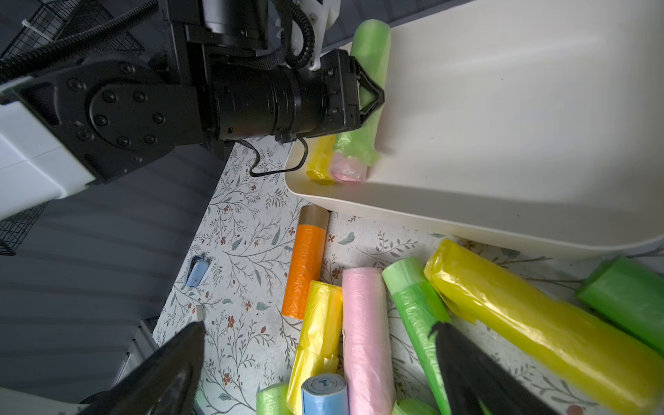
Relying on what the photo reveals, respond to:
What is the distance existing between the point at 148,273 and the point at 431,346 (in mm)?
645

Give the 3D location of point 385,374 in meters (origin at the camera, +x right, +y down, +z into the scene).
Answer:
(0.063, 0.155, 0.226)

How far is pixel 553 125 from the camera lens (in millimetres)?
249

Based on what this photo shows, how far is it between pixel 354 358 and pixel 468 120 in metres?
0.300

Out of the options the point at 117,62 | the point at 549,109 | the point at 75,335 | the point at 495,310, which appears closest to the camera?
the point at 117,62

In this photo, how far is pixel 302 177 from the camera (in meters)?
0.365

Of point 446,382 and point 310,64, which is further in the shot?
point 310,64

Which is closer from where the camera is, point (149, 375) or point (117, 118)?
point (149, 375)

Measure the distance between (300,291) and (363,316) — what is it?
3.83 inches

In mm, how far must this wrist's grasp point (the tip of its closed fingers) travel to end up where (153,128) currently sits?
142

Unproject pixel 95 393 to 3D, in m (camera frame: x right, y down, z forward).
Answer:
(-0.514, 0.403, 0.530)

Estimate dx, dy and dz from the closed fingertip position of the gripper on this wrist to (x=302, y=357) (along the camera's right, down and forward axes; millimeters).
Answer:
(-22, 112, 169)

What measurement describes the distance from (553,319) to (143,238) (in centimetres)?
71.4

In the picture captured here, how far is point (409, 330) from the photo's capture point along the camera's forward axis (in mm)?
226

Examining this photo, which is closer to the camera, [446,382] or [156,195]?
[446,382]

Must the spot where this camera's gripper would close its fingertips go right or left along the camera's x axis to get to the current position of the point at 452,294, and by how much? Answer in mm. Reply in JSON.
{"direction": "right", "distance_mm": 120}

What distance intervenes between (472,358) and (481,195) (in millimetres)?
238

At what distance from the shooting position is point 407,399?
0.720ft

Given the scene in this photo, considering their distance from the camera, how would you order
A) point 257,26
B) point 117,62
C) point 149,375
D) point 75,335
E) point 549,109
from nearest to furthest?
1. point 149,375
2. point 117,62
3. point 257,26
4. point 549,109
5. point 75,335

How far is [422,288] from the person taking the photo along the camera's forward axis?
23.1 centimetres

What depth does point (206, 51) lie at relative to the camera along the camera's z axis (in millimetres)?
148

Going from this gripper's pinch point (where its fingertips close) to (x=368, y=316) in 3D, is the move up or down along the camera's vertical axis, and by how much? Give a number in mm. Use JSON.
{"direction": "down", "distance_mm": 59}

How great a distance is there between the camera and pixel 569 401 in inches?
7.15

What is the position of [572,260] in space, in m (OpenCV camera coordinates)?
(0.226, 0.048, 0.209)

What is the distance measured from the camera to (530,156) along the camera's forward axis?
0.251m

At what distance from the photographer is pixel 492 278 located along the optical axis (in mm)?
200

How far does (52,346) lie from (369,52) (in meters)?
0.760
